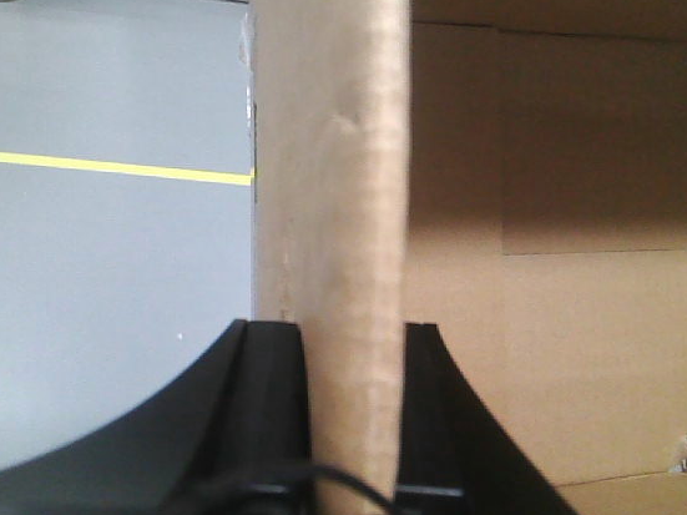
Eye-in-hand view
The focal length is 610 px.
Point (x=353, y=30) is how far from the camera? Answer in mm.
101 mm
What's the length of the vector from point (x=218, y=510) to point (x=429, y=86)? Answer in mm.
302 mm
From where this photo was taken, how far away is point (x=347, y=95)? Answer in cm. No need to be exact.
10 cm
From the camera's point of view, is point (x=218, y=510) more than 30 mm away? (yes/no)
yes
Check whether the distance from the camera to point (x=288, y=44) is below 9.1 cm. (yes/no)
no
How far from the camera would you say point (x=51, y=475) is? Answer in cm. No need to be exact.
6 cm
